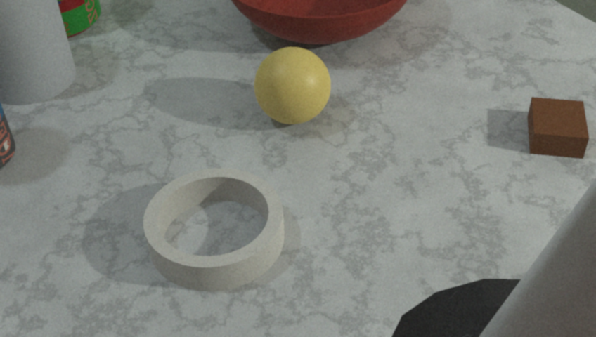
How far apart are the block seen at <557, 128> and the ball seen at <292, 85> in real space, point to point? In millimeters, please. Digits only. 206
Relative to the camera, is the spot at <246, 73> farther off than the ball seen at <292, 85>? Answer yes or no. Yes.
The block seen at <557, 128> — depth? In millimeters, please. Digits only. 581
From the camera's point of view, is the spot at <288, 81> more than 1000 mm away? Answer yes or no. No.
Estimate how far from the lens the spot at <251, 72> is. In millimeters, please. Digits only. 685
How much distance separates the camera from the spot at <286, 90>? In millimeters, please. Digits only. 585
